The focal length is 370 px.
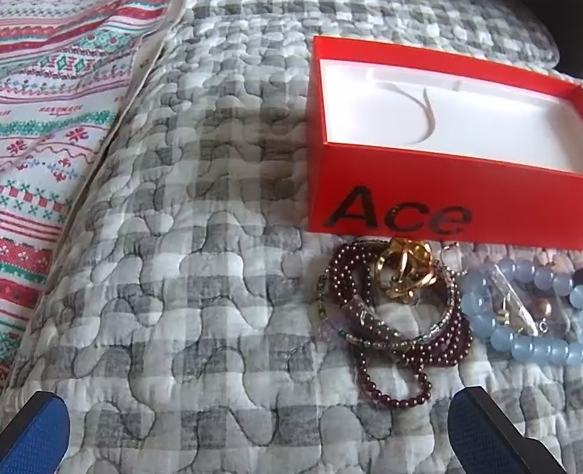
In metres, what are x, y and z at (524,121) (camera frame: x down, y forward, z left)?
(-0.070, 0.234, -0.140)

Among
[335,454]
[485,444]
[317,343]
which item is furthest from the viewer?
[317,343]

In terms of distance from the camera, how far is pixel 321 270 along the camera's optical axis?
0.205 m

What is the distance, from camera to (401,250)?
0.674 feet

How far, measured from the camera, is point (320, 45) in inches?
8.98

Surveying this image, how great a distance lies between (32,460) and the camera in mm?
79

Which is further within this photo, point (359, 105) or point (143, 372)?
point (359, 105)

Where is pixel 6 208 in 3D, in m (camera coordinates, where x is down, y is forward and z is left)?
(-0.021, 0.257, 0.192)

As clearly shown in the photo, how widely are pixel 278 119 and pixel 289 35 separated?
11.1 cm

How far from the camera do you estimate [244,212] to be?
0.726ft

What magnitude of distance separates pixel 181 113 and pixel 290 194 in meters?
0.096

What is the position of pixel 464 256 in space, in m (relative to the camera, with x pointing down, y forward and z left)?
(0.009, 0.217, -0.090)

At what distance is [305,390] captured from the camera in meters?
0.167

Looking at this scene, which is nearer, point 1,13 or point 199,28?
point 199,28

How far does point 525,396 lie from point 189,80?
0.917ft

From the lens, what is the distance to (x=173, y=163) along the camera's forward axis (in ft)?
0.792

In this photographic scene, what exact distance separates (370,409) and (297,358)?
36mm

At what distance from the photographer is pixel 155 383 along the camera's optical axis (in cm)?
16.4

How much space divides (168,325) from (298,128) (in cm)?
14.4

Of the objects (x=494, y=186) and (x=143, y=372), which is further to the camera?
(x=494, y=186)

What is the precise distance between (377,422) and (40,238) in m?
0.236

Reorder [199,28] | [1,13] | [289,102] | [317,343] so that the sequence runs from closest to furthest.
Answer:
[317,343] → [289,102] → [199,28] → [1,13]

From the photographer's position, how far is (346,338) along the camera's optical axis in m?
0.180
